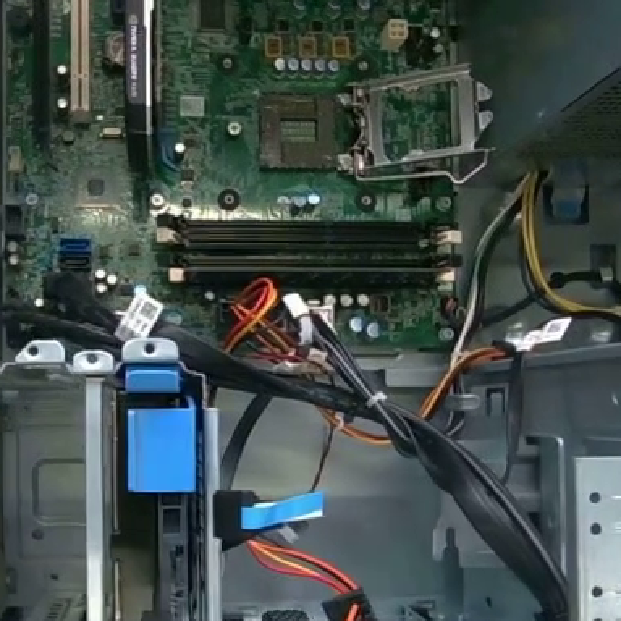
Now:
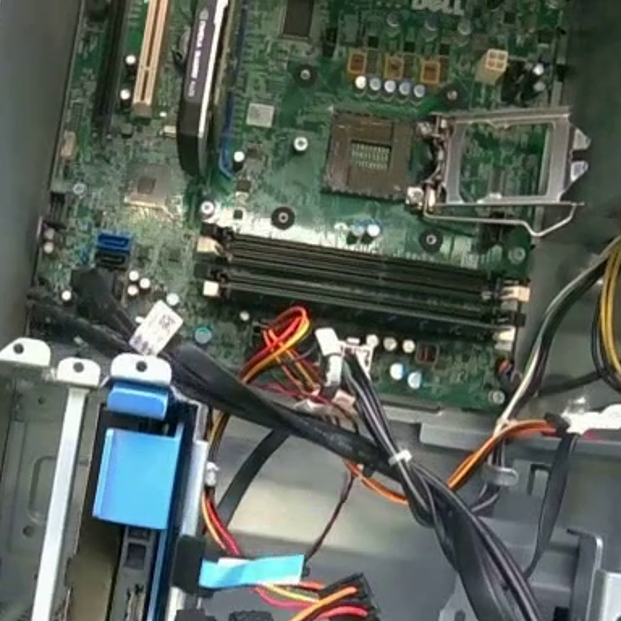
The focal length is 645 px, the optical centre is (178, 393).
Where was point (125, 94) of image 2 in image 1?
[62, 103]
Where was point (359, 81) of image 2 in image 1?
[278, 63]
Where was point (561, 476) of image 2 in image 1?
[518, 390]
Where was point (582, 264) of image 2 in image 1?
[501, 203]
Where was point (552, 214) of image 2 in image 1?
[468, 162]
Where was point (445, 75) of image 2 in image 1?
[354, 48]
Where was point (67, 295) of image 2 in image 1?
[39, 302]
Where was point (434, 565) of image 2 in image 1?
[416, 495]
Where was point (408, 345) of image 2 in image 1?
[362, 299]
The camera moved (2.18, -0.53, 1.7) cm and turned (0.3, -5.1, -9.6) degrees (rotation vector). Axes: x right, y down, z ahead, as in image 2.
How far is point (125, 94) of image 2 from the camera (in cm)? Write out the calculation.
Same point in image 1: (62, 103)
Lens distortion: small
With the camera's turn undone = (62, 103) rotated by (-0.3, 5.1, 9.6) degrees = (169, 99)
Disparity in x = 169 - 125 = 44 px
Pixels from centre = 169 - 178 = -9 px
Depth = (focal length · move right - pixels from centre · move ahead) / disparity = (645 · 2.18 - (-9) · 1.7) / 44 = (1406.1 - (-15.3)) / 44 = 1421.4 / 44 = 32.3 cm
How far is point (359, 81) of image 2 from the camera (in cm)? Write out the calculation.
Same point in image 1: (278, 63)
Lens distortion: small
With the camera's turn undone = (278, 63) rotated by (-0.3, 5.1, 9.6) degrees = (392, 87)
Disparity in x = 392 - 359 = 33 px
Pixels from centre = 392 - 178 = 214 px
Depth = (focal length · move right - pixels from centre · move ahead) / disparity = (645 · 2.18 - 214 · 1.7) / 33 = (1406.1 - 363.8) / 33 = 1042.3 / 33 = 31.6 cm
